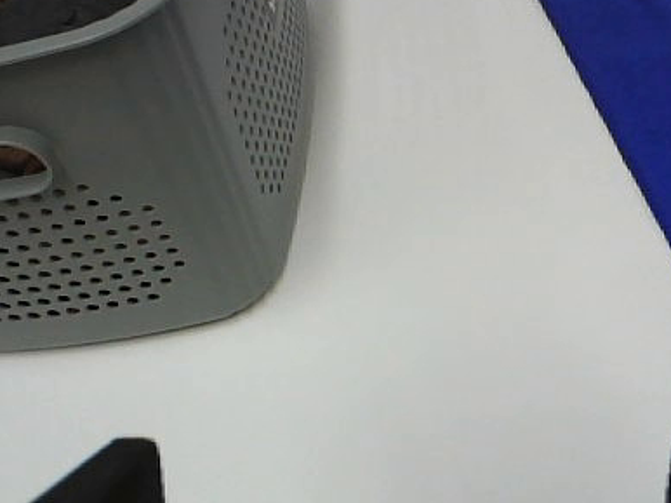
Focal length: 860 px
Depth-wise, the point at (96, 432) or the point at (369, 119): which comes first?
the point at (96, 432)
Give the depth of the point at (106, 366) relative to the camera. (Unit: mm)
~462 mm
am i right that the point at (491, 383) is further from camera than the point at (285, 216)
no
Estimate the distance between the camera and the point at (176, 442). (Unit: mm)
~422 mm
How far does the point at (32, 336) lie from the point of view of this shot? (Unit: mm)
~464 mm
